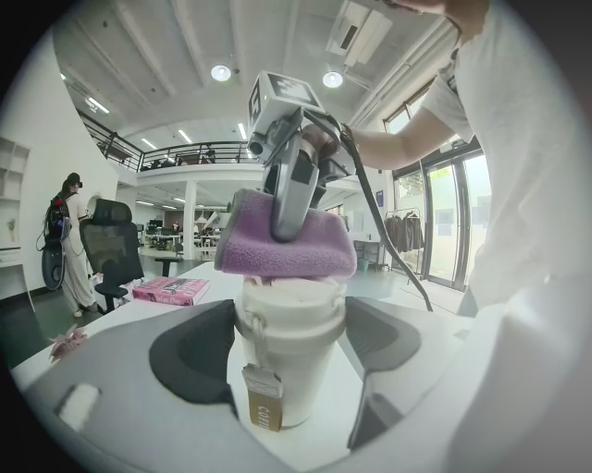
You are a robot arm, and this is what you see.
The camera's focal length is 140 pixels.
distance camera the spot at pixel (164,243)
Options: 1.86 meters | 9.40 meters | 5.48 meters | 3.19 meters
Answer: 5.48 meters
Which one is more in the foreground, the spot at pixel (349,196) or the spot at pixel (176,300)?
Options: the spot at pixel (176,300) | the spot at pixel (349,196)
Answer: the spot at pixel (176,300)
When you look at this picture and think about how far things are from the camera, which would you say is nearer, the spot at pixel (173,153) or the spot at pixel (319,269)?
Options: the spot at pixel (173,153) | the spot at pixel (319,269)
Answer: the spot at pixel (319,269)
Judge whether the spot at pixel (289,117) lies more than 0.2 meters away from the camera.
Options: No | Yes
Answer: No
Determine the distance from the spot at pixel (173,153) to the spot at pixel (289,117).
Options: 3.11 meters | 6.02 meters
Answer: 6.02 meters
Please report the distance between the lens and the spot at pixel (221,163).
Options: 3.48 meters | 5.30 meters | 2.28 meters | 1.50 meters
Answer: 3.48 meters
